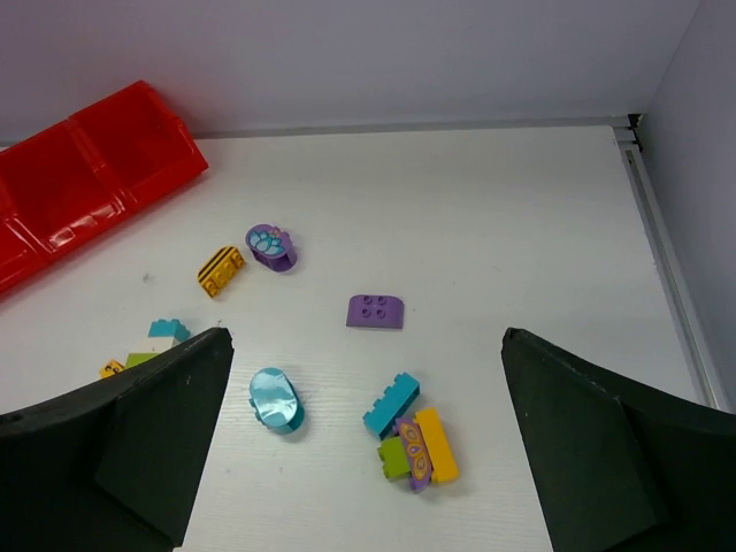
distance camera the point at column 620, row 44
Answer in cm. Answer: 57.6 cm.
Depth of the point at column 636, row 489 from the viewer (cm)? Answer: 7.4 cm.
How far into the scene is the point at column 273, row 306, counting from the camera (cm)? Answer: 53.5 cm.
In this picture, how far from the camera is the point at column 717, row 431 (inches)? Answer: 2.5 in.
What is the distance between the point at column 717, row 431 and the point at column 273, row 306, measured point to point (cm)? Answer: 49.8 cm.
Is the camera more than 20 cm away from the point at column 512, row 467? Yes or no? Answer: Yes.
